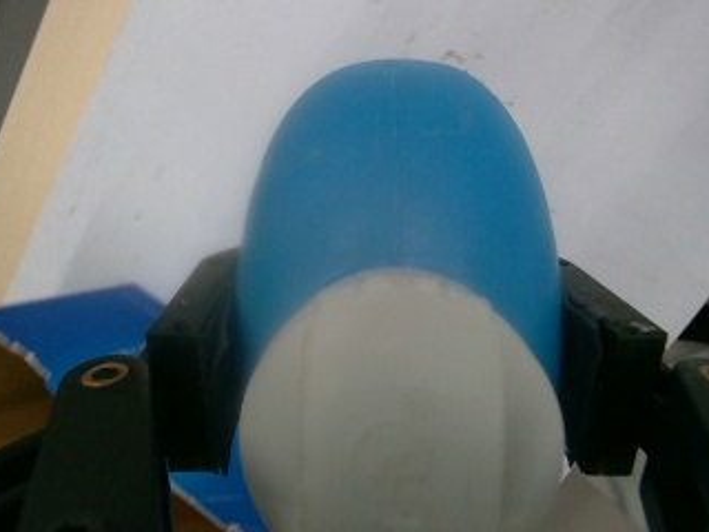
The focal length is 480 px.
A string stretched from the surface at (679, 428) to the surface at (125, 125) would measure 44 centimetres.
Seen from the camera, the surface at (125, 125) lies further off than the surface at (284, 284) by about 33 centimetres.
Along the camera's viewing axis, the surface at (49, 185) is 45 centimetres out.
